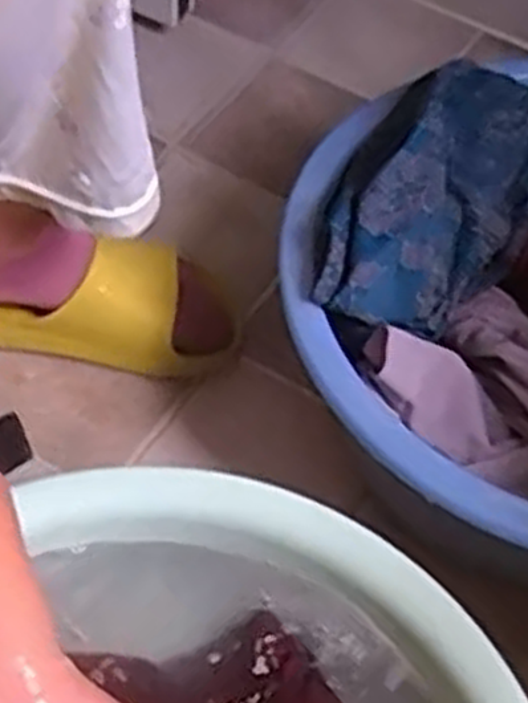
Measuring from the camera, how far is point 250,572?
55.8 cm

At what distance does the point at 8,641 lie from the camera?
379 mm

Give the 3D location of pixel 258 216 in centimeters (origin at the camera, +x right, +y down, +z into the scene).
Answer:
(-0.5, -10.6, 83.2)

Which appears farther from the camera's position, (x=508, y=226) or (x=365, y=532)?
(x=508, y=226)

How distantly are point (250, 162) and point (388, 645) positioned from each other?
1.508ft

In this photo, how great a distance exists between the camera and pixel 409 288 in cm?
58.1

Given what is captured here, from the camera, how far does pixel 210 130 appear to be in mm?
897

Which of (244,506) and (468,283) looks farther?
(468,283)

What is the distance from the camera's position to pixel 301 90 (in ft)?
3.012

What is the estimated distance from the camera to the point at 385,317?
579 mm

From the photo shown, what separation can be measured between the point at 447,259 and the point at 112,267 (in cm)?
23.7

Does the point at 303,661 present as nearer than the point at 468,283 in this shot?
Yes

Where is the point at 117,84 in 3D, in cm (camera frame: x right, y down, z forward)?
(-6.9, -12.5, 49.4)

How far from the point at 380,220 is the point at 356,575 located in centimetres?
19.6

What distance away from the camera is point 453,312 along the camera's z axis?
60.1 cm

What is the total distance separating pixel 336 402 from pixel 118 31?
21.6 cm

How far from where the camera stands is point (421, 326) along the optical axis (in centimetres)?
58.5

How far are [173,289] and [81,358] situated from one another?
0.268 ft

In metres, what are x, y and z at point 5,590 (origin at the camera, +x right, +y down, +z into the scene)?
(-0.096, 0.089, 0.384)

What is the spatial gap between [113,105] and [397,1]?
2.058ft

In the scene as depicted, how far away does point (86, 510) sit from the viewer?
0.555 m
